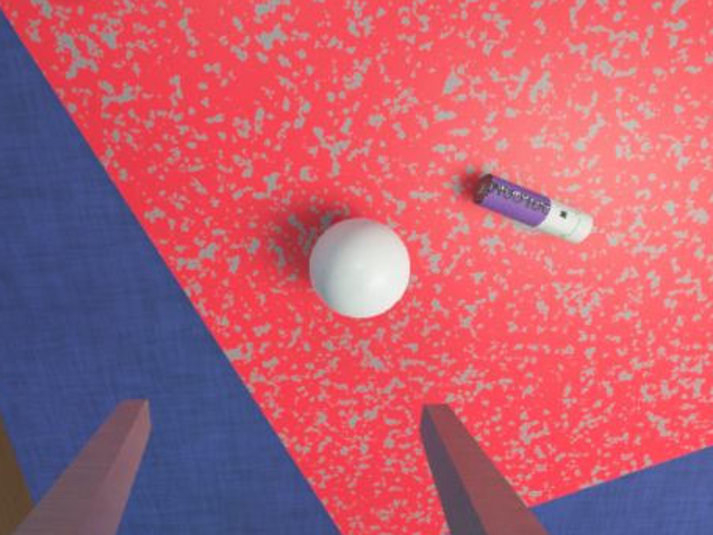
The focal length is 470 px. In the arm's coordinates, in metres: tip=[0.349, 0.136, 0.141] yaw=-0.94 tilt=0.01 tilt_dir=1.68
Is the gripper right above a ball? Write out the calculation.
Ball: at (358, 268)
Going straight down, the gripper lands at: (290, 256)
Offset right in the picture ≈ 0.026 m
Offset up in the picture ≈ 0.012 m, after correcting for the viewing angle (in raw pixels, the point is below the landing spot)
Picture right, in the arm's axes = (cos(yaw), sin(yaw)) = (cos(-0.94), sin(-0.94)) = (0.590, -0.808)
Picture up, in the arm's axes = (-sin(yaw), cos(yaw)) = (0.808, 0.590)
Move = offset right × picture right + offset up × picture up = 0.026 × (0.590, -0.808) + 0.012 × (0.808, 0.590) = (0.025, -0.014) m
Target = tip + move = (0.349, 0.136) + (0.025, -0.014) = (0.374, 0.122) m
Distance to move = √(0.025² + (-0.014)²) = 0.029 m
Lined up (within 0.02 m)? 0.029 ≥ 0.02, so no
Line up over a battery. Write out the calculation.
Battery: at (532, 208)
Going straight down, the gripper lands at: (290, 256)
Offset right in the picture ≈ 0.102 m
Offset up in the picture ≈ 0.029 m
Picture right, in the arm's axes = (cos(yaw), sin(yaw)) = (cos(-0.94), sin(-0.94)) = (0.590, -0.808)
Picture up, in the arm's axes = (-sin(yaw), cos(yaw)) = (0.808, 0.590)
Move = offset right × picture right + offset up × picture up = 0.102 × (0.590, -0.808) + 0.029 × (0.808, 0.590) = (0.084, -0.065) m
Target = tip + move = (0.349, 0.136) + (0.084, -0.065) = (0.433, 0.071) m
Distance to move = √(0.084² + (-0.065)²) = 0.106 m
Lined up to begin with (within 0.02 m)? 0.106 ≥ 0.02, so no
